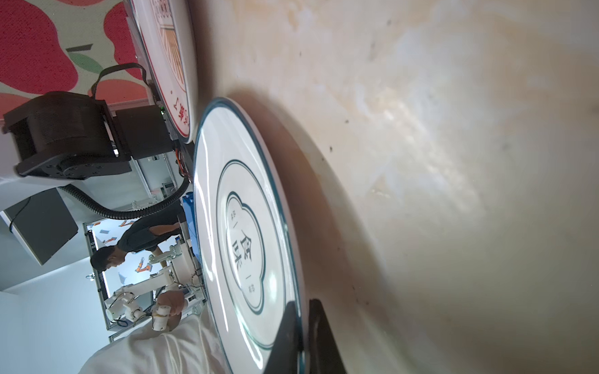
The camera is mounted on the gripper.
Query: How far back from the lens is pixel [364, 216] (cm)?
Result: 7.4
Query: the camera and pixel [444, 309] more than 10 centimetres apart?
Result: No.
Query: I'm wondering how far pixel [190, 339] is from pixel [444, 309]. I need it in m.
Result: 1.084
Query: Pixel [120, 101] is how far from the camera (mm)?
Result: 598
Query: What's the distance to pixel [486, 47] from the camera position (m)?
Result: 0.037
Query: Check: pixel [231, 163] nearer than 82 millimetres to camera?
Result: No.
